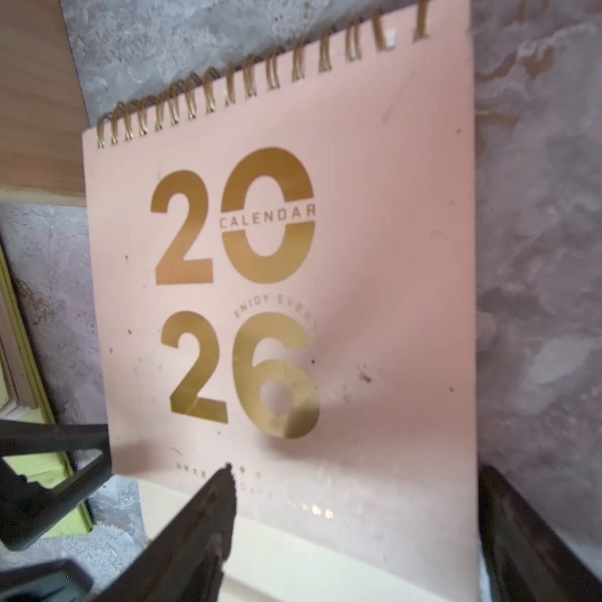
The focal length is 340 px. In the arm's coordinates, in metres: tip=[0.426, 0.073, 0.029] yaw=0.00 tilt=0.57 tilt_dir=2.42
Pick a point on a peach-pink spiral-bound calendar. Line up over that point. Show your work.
Peach-pink spiral-bound calendar: at (281, 182)
Going straight down, the gripper lands at: (351, 488)
Gap right in the image ≈ -0.022 m
Gap up in the image ≈ 0.080 m
Image right, in the arm's axes = (cos(yaw), sin(yaw)) = (cos(0.00), sin(0.00)) = (1.000, 0.000)
Image up, in the arm's axes = (-sin(yaw), cos(yaw)) = (0.000, 1.000)
Move = gap right × image right + gap up × image up = -0.022 × (1.000, 0.000) + 0.080 × (0.000, 1.000) = (-0.022, 0.080) m
Target = tip + move = (0.426, 0.073) + (-0.022, 0.080) = (0.404, 0.153) m
Distance to move = √((-0.022)² + 0.080²) = 0.083 m
Already lined up (within 0.02 m)? 0.083 ≥ 0.02, so no
